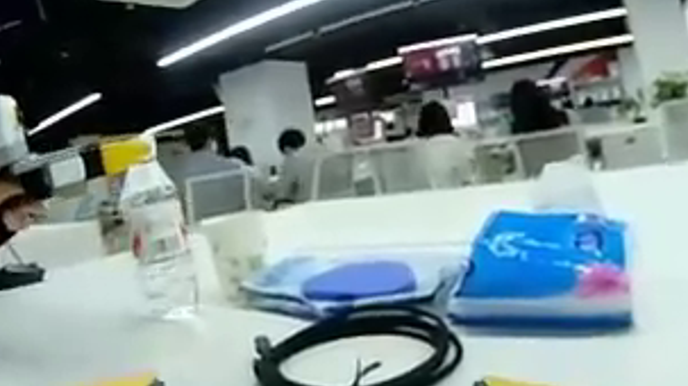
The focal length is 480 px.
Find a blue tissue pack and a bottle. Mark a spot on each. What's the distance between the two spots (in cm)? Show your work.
Blue tissue pack: at (546, 271), depth ≈ 28.9 cm
Bottle: at (153, 210), depth ≈ 42.8 cm
Gap in the image plane ≈ 30.3 cm
Depth gap = 42.8 − 28.9 = 13.9 cm
Distance = √(gap in the image plane² + depth gap²) = √(30.3² + 13.9²) = 33.3 cm
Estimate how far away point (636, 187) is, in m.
0.744
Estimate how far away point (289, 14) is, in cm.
476.0
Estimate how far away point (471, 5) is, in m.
4.847
